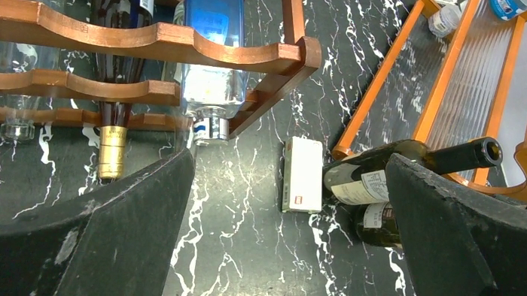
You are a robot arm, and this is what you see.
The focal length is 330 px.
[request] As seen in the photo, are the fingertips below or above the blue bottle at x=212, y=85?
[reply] Below
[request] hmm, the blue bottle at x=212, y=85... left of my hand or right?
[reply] Left
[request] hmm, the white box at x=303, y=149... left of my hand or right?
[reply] Right
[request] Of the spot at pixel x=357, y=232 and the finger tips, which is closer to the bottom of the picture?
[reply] The spot at pixel x=357, y=232
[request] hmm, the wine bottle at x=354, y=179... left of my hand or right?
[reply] Right
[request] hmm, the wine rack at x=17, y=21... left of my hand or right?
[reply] Left
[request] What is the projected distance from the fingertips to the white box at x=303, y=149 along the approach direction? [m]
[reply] 0.211 m
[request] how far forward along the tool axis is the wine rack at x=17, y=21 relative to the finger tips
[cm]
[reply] 9.1 cm
